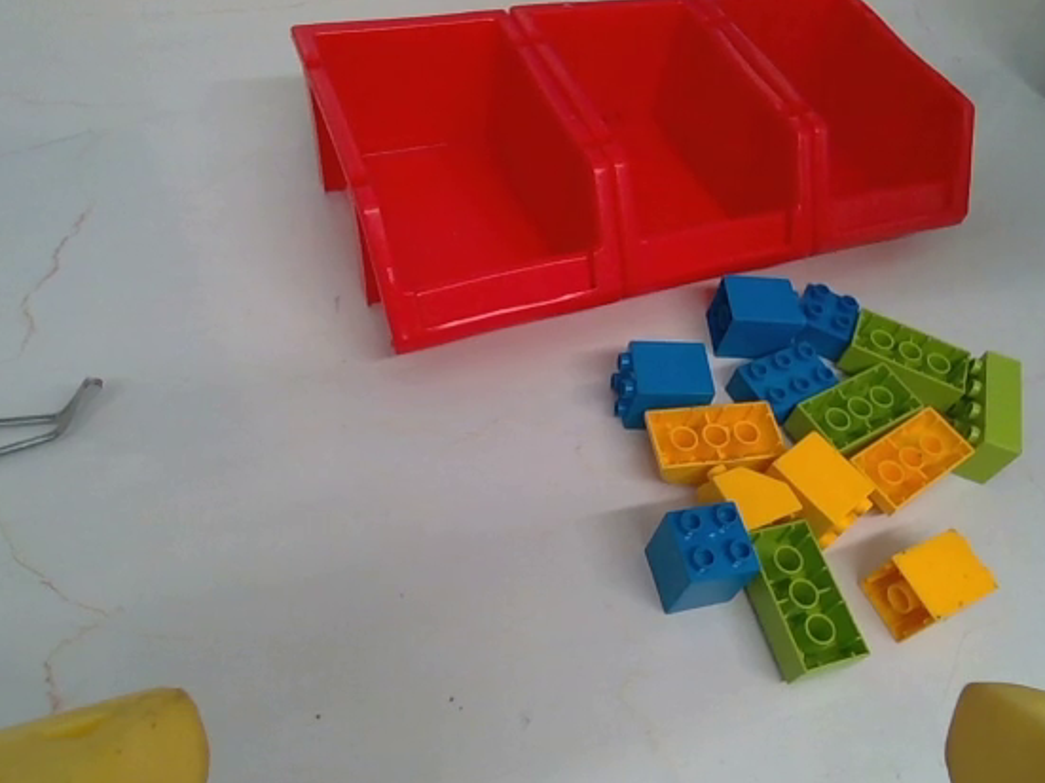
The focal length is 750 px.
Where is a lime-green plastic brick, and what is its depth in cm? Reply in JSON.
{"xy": [803, 615], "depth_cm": 31.5}
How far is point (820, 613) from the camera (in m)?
0.318
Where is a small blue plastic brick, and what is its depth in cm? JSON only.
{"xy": [702, 558], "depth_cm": 29.8}
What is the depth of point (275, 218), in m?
0.413
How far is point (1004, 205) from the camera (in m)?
0.517
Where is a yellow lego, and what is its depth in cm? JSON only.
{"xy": [934, 581], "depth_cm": 31.7}
